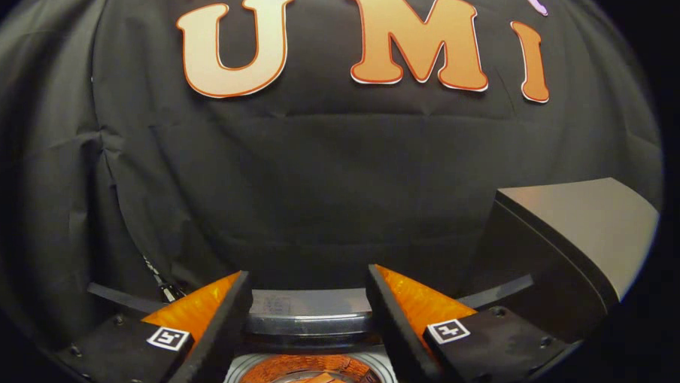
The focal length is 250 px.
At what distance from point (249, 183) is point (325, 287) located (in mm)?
476

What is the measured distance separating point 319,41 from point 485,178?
624mm

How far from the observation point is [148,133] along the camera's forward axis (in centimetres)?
55.4

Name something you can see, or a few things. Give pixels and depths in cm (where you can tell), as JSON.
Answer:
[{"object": "black cloth wall", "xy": [300, 183], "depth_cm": 63.3}, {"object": "top-loading washing machine", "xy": [311, 322]}]

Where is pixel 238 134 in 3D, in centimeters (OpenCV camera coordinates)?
(-25.7, -16.7, 57.7)

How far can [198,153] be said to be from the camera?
0.597m

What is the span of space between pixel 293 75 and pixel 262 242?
549 millimetres

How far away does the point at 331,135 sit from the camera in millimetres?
583

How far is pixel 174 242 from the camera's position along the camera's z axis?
2.276 feet

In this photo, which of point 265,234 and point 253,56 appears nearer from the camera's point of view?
point 253,56

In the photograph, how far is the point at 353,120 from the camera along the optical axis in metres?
0.568

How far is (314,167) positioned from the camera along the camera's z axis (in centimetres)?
61.6

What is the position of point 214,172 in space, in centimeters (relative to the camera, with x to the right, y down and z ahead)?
(-34.7, -5.8, 62.3)

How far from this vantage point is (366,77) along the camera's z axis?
521 mm

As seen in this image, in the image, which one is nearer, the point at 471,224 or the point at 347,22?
the point at 347,22

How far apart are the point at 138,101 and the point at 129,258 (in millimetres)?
597

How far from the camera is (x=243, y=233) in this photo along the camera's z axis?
700 mm
